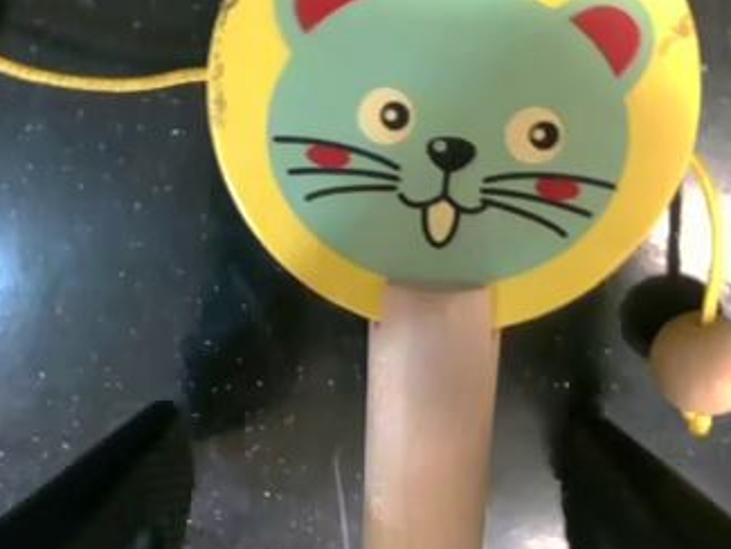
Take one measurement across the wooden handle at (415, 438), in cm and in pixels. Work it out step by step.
True size ≈ 1.3 cm
Edge pixels: (365, 437), (490, 440)
Size in the image = sqrt((490 - 365)^2 + (440 - 437)^2) = 125 px
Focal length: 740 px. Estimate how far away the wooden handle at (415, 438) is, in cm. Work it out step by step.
Depth = focal length * true size / size in the image = 740 * 1.3 / 125 = 7.7 cm
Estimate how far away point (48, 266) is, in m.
0.092
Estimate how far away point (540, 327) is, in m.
0.090
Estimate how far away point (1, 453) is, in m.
0.100
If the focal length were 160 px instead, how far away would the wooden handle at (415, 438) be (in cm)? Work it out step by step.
Depth = focal length * true size / size in the image = 160 * 1.3 / 125 = 1.7 cm
